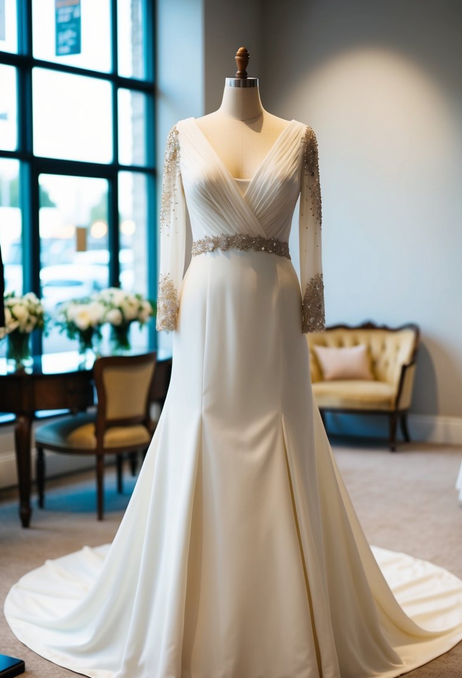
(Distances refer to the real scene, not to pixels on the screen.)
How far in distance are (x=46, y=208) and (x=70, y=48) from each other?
3.90 ft

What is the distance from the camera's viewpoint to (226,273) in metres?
2.79

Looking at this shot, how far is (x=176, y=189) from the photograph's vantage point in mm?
2974

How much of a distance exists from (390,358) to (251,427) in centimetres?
437

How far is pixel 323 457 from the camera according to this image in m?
2.98

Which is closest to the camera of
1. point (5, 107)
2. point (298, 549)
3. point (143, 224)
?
point (298, 549)

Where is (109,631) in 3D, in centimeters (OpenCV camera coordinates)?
(-42, 101, 288)

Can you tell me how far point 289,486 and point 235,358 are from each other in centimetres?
46

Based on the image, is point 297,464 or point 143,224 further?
point 143,224

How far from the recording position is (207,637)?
8.76 ft

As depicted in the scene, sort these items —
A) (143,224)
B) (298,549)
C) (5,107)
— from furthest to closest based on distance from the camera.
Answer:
(143,224) → (5,107) → (298,549)

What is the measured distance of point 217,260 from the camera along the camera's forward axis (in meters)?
2.80

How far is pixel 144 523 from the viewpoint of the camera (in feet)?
9.58

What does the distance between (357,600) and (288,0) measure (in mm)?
5982

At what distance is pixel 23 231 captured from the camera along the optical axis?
5.72 metres

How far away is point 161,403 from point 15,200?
1.71 meters

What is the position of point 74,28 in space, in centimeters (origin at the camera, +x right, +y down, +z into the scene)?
(-113, -225, 606)

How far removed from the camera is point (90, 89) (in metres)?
6.26

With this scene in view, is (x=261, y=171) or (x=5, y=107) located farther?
(x=5, y=107)

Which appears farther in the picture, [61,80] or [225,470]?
[61,80]

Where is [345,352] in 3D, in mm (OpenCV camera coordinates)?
(956, 110, 6966)

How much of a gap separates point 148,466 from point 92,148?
3897 mm

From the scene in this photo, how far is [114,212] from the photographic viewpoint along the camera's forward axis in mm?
6477
